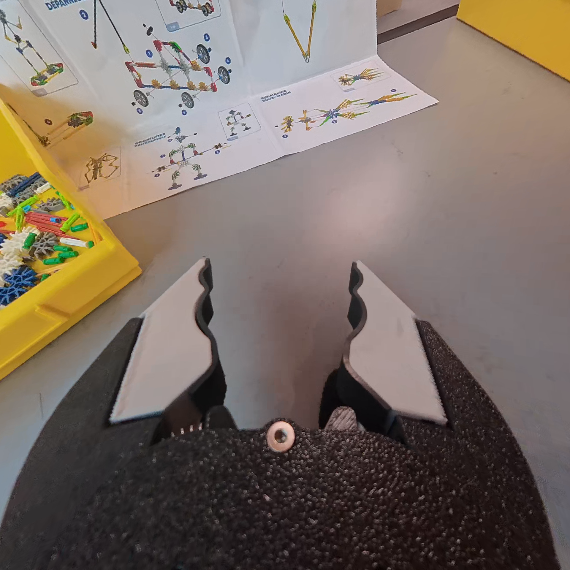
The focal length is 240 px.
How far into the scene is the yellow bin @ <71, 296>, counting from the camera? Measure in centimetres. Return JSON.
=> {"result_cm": 16.9}
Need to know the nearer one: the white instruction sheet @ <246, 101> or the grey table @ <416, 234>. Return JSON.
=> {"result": "grey table"}
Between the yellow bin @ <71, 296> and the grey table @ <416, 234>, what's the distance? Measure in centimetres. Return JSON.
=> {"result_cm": 26.5}
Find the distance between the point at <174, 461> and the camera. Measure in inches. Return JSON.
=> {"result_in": 1.9}
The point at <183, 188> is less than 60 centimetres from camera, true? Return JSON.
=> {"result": true}
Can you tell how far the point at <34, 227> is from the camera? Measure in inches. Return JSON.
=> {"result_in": 10.5}
